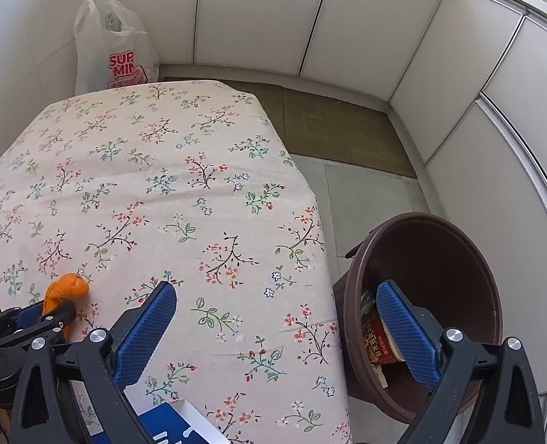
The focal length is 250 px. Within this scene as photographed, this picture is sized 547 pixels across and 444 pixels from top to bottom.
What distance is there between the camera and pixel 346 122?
0.852 metres

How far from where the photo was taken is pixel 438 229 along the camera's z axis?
11.06 inches

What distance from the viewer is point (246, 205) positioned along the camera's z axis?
268 millimetres

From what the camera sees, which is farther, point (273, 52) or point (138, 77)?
point (273, 52)

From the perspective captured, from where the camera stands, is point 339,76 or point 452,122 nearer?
point 452,122

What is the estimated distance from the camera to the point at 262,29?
25.57 inches

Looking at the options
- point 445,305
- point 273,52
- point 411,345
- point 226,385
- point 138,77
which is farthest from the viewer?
point 273,52

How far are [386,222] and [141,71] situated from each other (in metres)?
0.835

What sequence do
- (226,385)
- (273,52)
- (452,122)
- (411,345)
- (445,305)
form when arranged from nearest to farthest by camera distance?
(411,345) < (226,385) < (445,305) < (452,122) < (273,52)

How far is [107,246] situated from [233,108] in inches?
10.81

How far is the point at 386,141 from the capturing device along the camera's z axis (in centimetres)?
84.6

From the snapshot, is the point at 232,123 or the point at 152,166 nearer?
the point at 152,166

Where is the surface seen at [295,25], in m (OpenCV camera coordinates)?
(0.071, -0.656, 0.634)

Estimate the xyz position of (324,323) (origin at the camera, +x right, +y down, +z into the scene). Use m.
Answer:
(0.048, 0.096, 0.215)

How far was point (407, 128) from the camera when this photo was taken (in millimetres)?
763

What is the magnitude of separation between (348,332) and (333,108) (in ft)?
2.946

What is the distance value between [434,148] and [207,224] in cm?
71.7

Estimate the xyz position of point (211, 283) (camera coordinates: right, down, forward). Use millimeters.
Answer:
(-57, 56, 217)

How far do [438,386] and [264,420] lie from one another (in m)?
0.178

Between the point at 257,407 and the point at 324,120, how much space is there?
34.15 inches

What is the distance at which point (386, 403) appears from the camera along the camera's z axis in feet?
0.504

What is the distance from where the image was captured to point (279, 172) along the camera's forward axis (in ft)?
0.990

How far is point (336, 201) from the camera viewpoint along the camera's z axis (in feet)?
2.101
